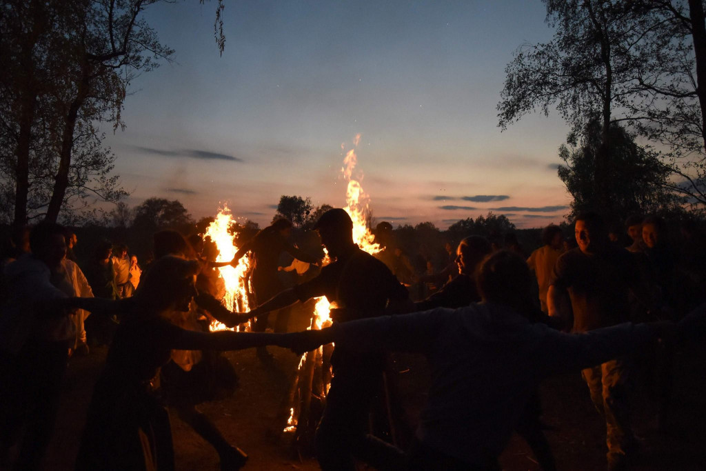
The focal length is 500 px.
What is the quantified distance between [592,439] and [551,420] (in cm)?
70

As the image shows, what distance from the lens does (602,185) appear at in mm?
15414

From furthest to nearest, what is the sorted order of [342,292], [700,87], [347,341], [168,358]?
[700,87], [342,292], [168,358], [347,341]

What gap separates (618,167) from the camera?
14648 mm

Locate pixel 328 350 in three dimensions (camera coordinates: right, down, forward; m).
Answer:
(-0.26, 1.24, 5.38)

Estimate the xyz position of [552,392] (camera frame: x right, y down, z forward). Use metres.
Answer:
(2.89, 2.27, 7.25)

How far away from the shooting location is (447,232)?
44.1 metres

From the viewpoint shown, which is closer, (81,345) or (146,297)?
(146,297)

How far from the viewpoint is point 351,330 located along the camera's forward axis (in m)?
2.49

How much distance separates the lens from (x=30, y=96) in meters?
9.73

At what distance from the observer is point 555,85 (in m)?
16.8

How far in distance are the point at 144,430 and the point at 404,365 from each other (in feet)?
22.3

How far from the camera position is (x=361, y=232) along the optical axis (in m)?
10.3

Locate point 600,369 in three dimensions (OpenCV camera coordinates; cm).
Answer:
(233, 126, 473)

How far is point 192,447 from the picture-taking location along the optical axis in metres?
5.31

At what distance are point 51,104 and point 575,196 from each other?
18538 millimetres

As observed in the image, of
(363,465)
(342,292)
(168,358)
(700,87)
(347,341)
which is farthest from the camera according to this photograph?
(700,87)

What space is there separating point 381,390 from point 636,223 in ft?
14.2

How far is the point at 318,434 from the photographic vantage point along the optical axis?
3.39m

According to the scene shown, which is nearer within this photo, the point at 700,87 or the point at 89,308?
the point at 89,308

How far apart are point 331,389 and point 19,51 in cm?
950

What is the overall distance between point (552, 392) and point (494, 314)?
5800 mm

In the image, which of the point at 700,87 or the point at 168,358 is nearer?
the point at 168,358
